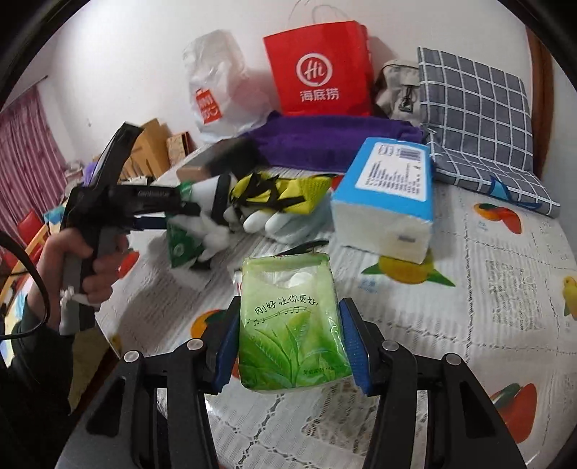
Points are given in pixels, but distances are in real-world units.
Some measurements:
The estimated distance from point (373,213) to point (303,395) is 148mm.
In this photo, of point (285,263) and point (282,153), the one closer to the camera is point (285,263).
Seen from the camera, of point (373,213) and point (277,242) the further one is point (277,242).
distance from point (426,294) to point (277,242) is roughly 157mm
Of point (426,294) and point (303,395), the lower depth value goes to point (303,395).
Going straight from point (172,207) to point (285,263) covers 152mm.
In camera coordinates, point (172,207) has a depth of 202mm.
